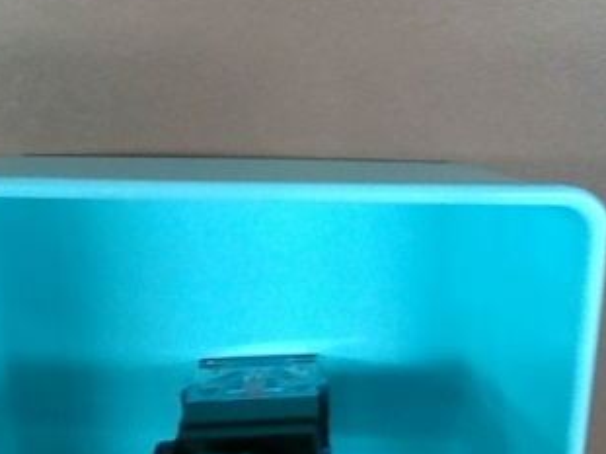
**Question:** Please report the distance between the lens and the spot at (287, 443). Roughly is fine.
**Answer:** about 171 millimetres

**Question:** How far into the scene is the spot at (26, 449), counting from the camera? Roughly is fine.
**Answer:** about 220 millimetres

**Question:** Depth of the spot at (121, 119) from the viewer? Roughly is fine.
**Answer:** about 196 millimetres

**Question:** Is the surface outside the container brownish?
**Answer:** Yes, it's brownish.

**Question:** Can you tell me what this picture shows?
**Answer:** A bright turquoise container with a rounded corner sits against a plain brown surface, with a dark gripper-like part with a clear tip reaching in from the bottom edge.

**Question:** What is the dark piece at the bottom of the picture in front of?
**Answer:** The inside of a turquoise container

